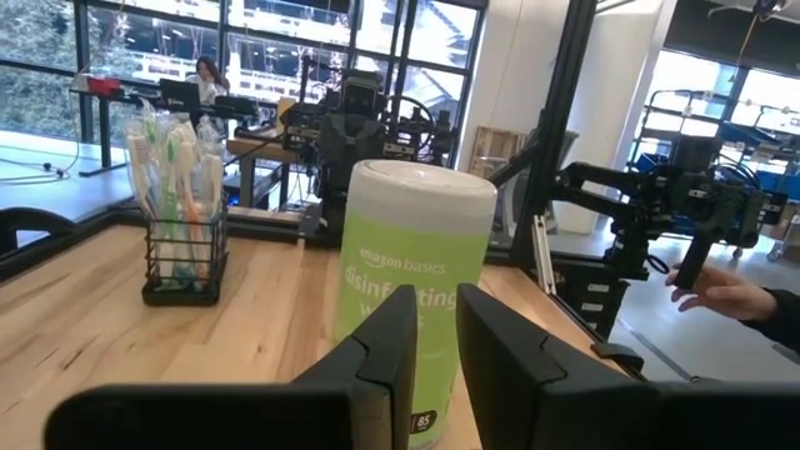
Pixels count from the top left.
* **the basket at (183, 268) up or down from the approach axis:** Down.
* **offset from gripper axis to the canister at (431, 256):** Right by 0.009 meters, then down by 0.057 meters.
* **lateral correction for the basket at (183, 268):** Left.
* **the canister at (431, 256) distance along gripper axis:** 0.157 meters.
